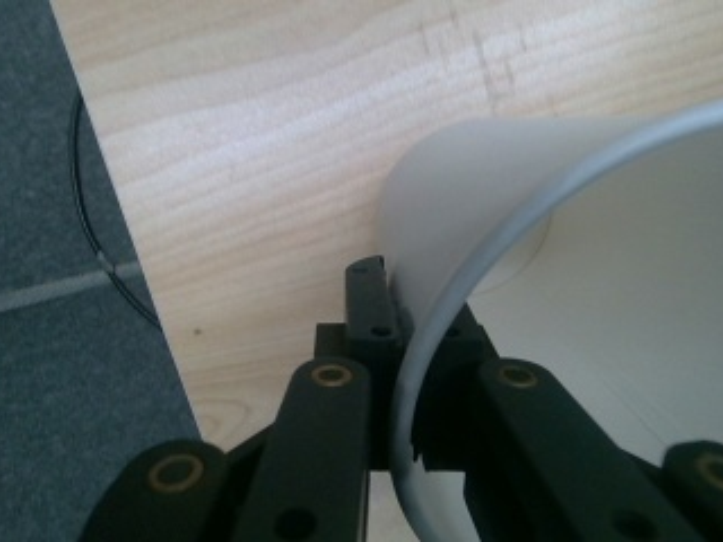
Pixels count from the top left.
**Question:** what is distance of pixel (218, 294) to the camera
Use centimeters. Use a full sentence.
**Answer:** Seen from the camera, pixel (218, 294) lies at a depth of 19.1cm.

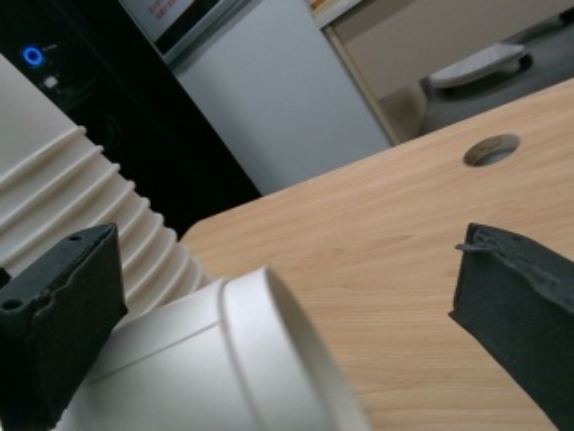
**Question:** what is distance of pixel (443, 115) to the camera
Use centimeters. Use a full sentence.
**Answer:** Seen from the camera, pixel (443, 115) lies at a depth of 184.4cm.

